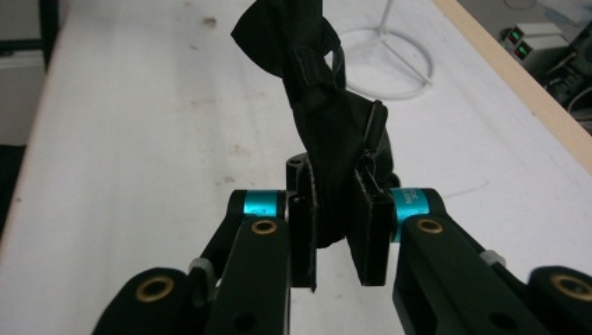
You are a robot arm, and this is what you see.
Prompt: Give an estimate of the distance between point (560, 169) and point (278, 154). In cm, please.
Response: 27.7

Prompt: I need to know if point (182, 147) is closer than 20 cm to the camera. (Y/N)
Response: N

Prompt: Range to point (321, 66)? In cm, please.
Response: 8.8

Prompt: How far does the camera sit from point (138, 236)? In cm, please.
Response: 22.7

